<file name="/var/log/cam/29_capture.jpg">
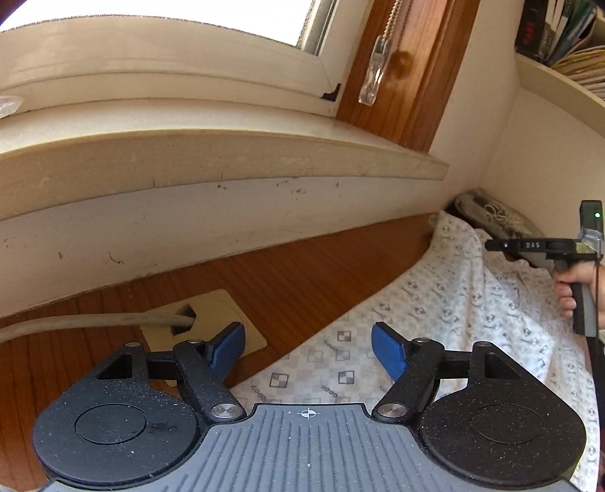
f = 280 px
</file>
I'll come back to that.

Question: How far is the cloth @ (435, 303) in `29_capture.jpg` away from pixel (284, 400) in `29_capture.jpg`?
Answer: 17.2 cm

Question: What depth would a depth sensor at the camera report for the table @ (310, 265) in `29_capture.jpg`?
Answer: 24.9 cm

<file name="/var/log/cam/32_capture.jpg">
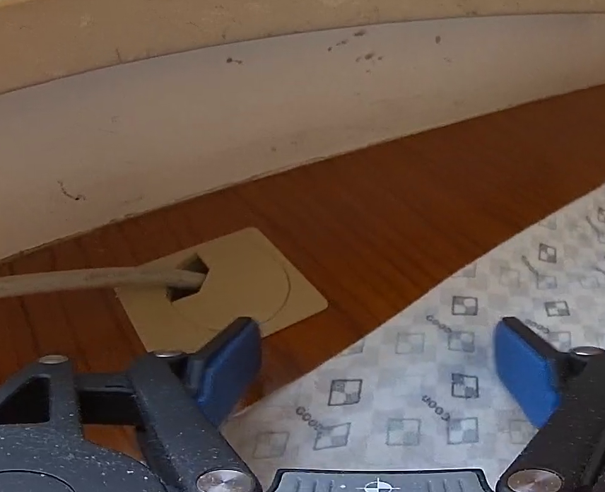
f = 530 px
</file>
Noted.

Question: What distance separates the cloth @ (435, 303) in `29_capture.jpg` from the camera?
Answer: 24.0 cm

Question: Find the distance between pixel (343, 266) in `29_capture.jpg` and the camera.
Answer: 26.2 cm

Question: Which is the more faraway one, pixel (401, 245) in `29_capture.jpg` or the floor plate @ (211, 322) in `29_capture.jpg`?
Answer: Pixel (401, 245) in `29_capture.jpg`

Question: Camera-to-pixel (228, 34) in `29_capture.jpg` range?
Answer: 18.8 cm

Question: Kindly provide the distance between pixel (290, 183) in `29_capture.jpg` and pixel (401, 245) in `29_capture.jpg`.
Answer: 17.7 cm

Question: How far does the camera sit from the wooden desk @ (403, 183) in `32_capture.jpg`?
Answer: 25.9 cm

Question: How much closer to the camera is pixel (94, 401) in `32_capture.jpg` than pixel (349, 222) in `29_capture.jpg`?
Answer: 23.1 cm

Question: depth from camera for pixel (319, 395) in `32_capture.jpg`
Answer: 14.5 cm

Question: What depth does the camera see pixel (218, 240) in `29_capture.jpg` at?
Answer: 20.7 cm

